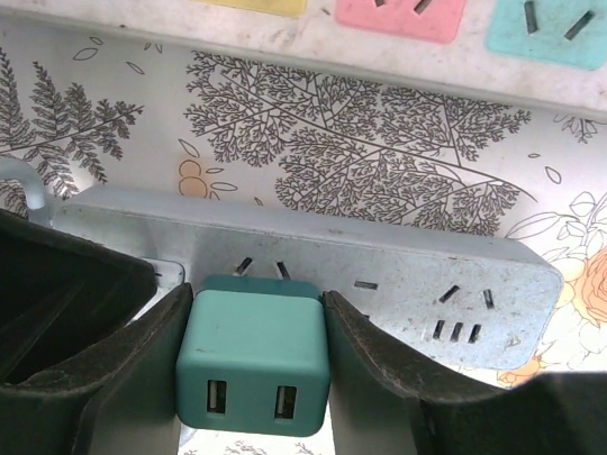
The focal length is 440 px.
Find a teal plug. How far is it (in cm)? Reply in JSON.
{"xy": [253, 363], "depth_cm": 11.1}
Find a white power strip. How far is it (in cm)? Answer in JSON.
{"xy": [470, 300], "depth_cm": 14.9}
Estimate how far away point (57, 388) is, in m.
0.068
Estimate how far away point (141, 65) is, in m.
0.155
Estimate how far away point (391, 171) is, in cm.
16.6
